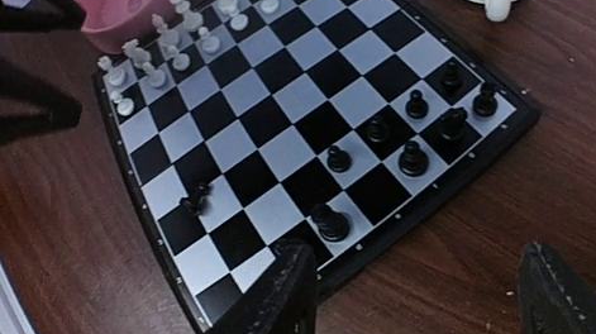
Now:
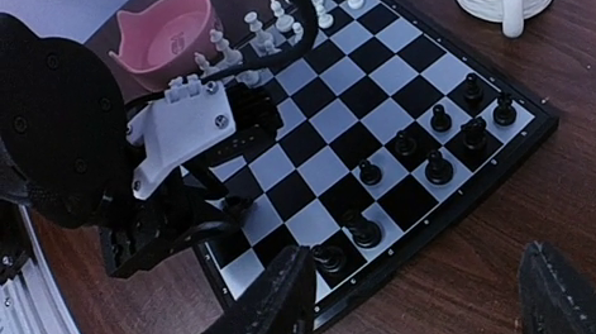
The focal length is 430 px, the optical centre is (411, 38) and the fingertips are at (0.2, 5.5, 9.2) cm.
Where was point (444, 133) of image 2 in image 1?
[420, 120]
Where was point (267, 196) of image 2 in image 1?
[225, 178]
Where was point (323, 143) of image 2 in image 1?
[287, 123]
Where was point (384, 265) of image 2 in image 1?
[351, 260]
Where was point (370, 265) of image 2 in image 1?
[336, 259]
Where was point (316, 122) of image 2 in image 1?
[281, 98]
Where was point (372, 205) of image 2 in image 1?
[340, 195]
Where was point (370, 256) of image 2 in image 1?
[336, 250]
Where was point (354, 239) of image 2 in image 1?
[320, 231]
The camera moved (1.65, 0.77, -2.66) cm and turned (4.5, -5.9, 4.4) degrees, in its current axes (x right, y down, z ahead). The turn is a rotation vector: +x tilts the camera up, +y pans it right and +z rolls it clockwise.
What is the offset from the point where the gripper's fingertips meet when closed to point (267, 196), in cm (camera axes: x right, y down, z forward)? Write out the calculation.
Same point in image 1: (225, 178)
Lens distortion: large, but it has little effect on this depth
Corrected for the turn = (225, 178) rotated by (-4.5, 5.9, -4.4) degrees = (283, 223)
Shift in y = 223 - 196 = 27 px
Pixels from centre = 223 - 38 = 185 px
Depth = (focal length × move down - pixels from centre × move ahead) / shift = (430 × 0.77 - 185 × (-2.66)) / 27 = (331.1 - (-492.1)) / 27 = 823.2 / 27 = 30.5 cm
Right of the camera ≈ -11.1 cm
Down from the camera ≈ 12.3 cm
From the fingertips = (right, down, depth) - fingertips = (-11.1, 12.3, 30.5) - (0.2, 5.5, 9.2) = (-11.3, 6.8, 21.3) cm
Is that point where the fingertips would close? no
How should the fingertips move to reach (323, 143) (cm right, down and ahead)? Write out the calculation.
Same point in image 1: (287, 123)
Lens distortion: small
Corrected for the turn = (287, 123) rotated by (-4.5, 5.9, -4.4) degrees = (340, 164)
Shift in y = 164 - 143 = 21 px
Pixels from centre = 164 - 38 = 126 px
Depth = (focal length × move down - pixels from centre × move ahead) / shift = (430 × 0.77 - 126 × (-2.66)) / 21 = (331.1 - (-335.16)) / 21 = 666.26 / 21 = 31.7 cm
Right of the camera ≈ -6.7 cm
Down from the camera ≈ 8.0 cm
From the fingertips = (right, down, depth) - fingertips = (-6.7, 8.0, 31.7) - (0.2, 5.5, 9.2) = (-6.9, 2.5, 22.5) cm
Is that point where the fingertips would close? no
